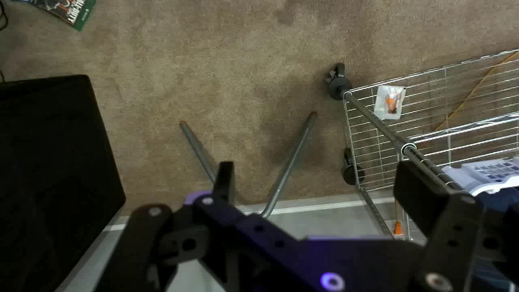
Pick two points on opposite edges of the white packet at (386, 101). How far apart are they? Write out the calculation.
True size ≈ 9.2 cm
Edge pixels: (375, 99), (402, 105)
Size in pixels = sqrt((402 - 375)^2 + (105 - 99)^2) = 28 px
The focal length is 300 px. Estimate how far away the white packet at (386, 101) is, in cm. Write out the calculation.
Depth = focal length * true size / size in pixels = 300 * 9.2 / 28 = 98.6 cm
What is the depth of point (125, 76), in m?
1.22
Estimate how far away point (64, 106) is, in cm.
105.9
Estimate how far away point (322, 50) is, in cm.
118.5
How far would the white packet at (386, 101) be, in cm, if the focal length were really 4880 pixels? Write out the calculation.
Depth = focal length * true size / size in pixels = 4880 * 9.2 / 28 = 1603.4 cm
